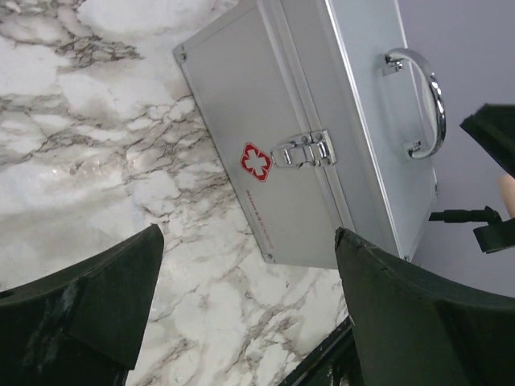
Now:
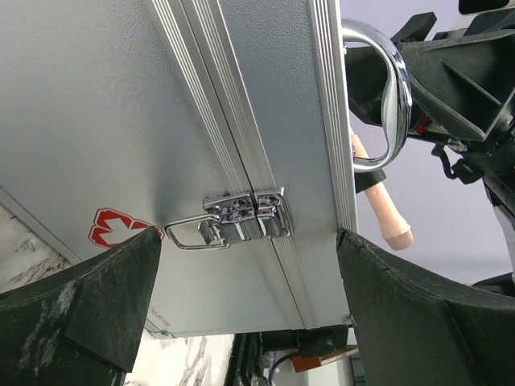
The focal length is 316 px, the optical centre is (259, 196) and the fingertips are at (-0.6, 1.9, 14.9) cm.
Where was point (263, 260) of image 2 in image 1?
[321, 186]
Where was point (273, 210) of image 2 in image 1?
[319, 142]
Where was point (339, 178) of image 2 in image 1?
[352, 123]
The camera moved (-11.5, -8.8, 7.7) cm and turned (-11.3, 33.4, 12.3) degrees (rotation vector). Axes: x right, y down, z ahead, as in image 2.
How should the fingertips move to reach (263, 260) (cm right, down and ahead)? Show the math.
In image 1: (321, 186)
Lens distortion: small
Corrected for the turn = (321, 186) rotated by (11.3, -33.4, -12.3) degrees = (118, 125)
Shift in x = 118 - 263 = -145 px
Pixels from centre = 118 - 259 = -141 px
Depth = (focal length * move right - pixels from centre * move ahead) / shift = (316 * (-11.5) - (-141) * 7.7) / (-145) = (-3634 - (-1085.7)) / (-145) = -2548.3 / (-145) = 17.6 cm
Right of the camera = (x - centre x) * depth / focal length = (263 - 259) * 17.6 / 316 = 0.2 cm
Down from the camera = (y - centre y) * depth / focal length = (260 - 196) * 17.6 / 316 = 3.6 cm
Offset = (right, down, depth) - fingertips = (0.2, 3.6, 17.6) - (-0.6, 1.9, 14.9) = (0.8, 1.7, 2.7) cm
Would closing now pinch that exact spot? no
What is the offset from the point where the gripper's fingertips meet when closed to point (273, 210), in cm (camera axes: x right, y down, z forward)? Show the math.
In image 1: (319, 142)
Lens distortion: small
Corrected for the turn = (319, 142) rotated by (11.3, -33.4, -12.3) degrees = (103, 75)
Shift in x = 103 - 273 = -170 px
Pixels from centre = 103 - 259 = -156 px
Depth = (focal length * move right - pixels from centre * move ahead) / shift = (316 * (-11.5) - (-156) * 7.7) / (-170) = (-3634 - (-1201.2)) / (-170) = -2432.8 / (-170) = 14.3 cm
Right of the camera = (x - centre x) * depth / focal length = (273 - 259) * 14.3 / 316 = 0.6 cm
Down from the camera = (y - centre y) * depth / focal length = (210 - 196) * 14.3 / 316 = 0.6 cm
Offset = (right, down, depth) - fingertips = (0.6, 0.6, 14.3) - (-0.6, 1.9, 14.9) = (1.2, -1.3, -0.6) cm
Would closing now pinch that exact spot? maybe
